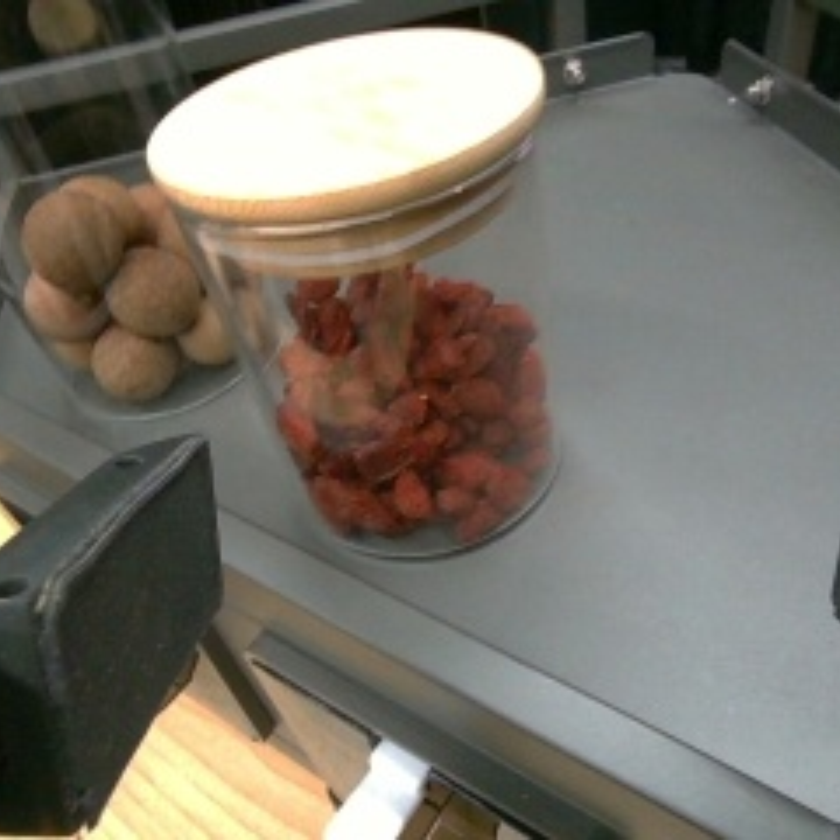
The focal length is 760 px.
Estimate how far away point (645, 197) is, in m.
0.26
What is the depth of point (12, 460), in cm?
19.2
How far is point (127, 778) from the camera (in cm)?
27.2
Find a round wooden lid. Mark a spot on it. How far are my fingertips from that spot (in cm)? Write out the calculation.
Where the fingertips would meet: at (520, 464), depth ~ 11.2 cm
Round wooden lid: at (334, 131), depth ~ 11.8 cm
Forward = object depth - fingertip depth = 11.8 - 11.2 = 0.6 cm
Right of the fingertips ~ -2.8 cm
Down from the fingertips ~ -5.1 cm
Total distance = sqrt(forward**2 + right**2 + down**2) = sqrt(0.6**2 + (-2.8)**2 + (-5.1)**2) = 5.8 cm
